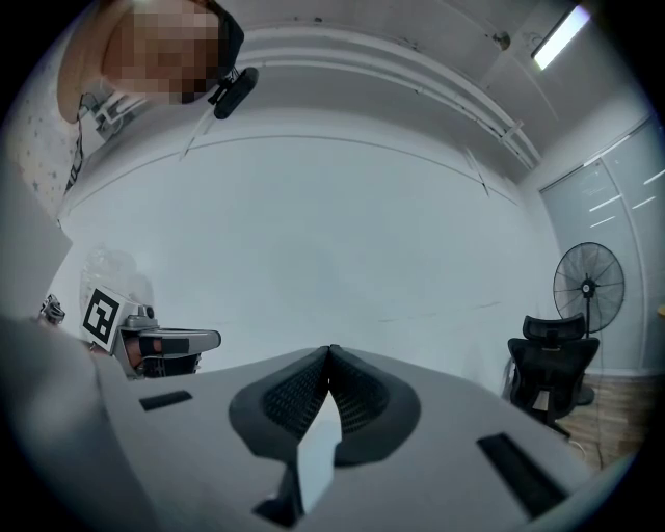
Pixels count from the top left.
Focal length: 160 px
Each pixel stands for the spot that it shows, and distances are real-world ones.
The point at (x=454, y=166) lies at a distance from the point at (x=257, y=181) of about 1508 millimeters.
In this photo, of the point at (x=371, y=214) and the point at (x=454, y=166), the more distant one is the point at (x=454, y=166).
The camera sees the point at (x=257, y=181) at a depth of 694 millimeters.
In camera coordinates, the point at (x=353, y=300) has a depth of 645 millimeters.
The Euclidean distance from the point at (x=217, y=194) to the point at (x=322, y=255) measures 627 millimeters.
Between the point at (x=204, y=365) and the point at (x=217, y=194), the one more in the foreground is the point at (x=204, y=365).
